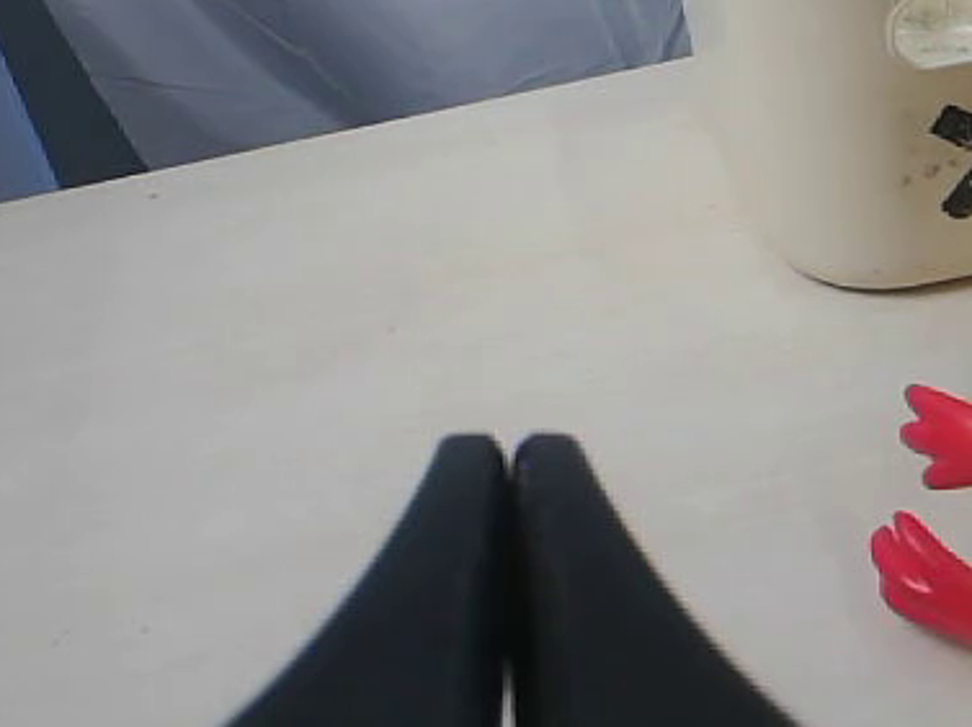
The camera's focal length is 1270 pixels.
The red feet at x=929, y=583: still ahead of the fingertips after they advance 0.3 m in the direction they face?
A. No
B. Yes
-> A. No
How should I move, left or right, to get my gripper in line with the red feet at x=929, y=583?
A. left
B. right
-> B. right
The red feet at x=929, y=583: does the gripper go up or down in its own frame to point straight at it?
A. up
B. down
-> B. down
